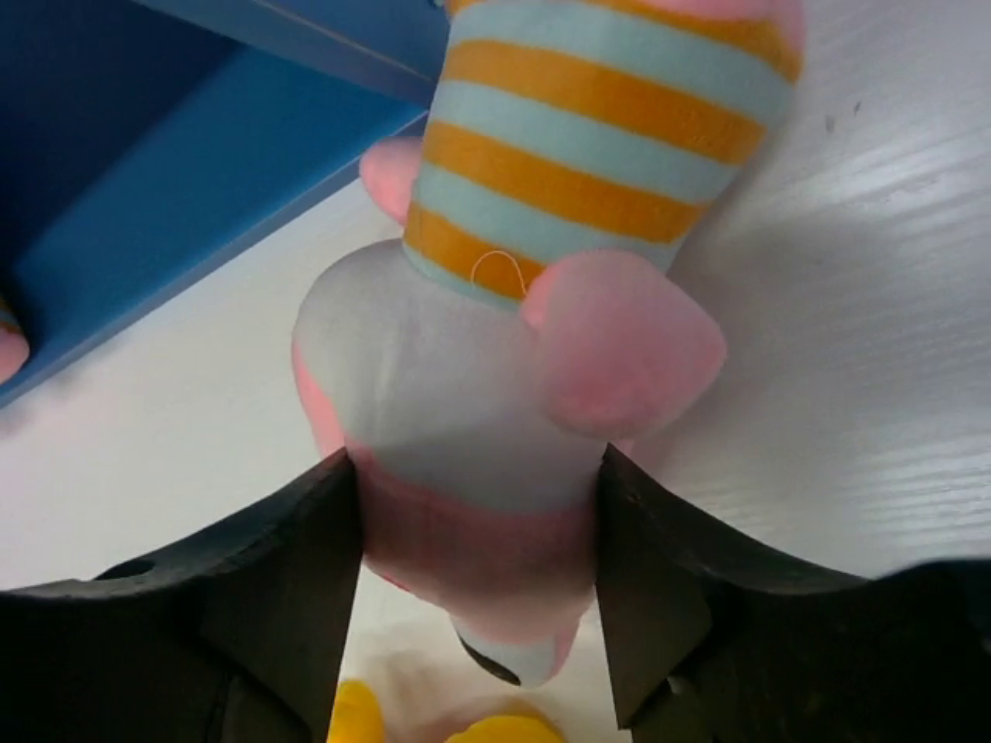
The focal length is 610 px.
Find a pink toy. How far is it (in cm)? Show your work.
Location: (476, 352)
Edge pixels: (403, 238), (719, 367)
Size in the image = √((719 - 403)² + (367 - 238)²) = 341 px
Real size ≈ 7.0 cm
Depth = focal length · real size / size in the image = 610 · 7.0 / 341 = 12.5 cm
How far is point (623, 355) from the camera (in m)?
0.112
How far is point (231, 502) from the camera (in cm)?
28.3
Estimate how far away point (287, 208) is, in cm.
22.6
